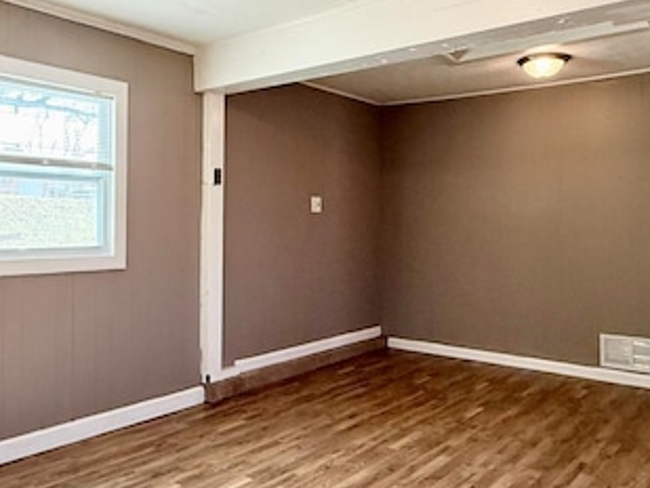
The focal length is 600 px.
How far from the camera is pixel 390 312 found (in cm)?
640

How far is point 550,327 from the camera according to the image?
560cm

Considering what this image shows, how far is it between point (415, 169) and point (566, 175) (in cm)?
137

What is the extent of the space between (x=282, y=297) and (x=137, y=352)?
1595 millimetres

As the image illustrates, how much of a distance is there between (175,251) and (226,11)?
1615mm

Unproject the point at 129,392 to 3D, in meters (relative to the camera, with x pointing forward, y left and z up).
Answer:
(3.69, 1.27, -0.95)

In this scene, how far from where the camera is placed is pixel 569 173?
216 inches

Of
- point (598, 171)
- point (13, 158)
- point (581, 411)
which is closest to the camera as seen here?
point (13, 158)

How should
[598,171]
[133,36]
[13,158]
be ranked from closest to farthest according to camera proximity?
1. [13,158]
2. [133,36]
3. [598,171]

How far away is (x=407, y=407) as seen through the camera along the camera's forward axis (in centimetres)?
443

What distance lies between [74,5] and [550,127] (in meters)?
4.13

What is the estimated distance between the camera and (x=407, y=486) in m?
3.11

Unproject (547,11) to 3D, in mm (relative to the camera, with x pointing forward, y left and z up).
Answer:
(2776, -949, 1028)

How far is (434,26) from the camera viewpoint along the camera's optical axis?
306cm

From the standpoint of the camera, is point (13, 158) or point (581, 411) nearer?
point (13, 158)

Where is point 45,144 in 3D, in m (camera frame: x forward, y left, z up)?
(3.16, 1.60, 0.57)

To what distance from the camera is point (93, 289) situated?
3.45 m

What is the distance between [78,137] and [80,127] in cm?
7

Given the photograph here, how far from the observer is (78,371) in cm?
338

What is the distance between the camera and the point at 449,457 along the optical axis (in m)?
3.53

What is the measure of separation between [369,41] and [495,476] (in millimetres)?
2386

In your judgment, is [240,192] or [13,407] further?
[240,192]

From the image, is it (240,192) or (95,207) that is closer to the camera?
(95,207)
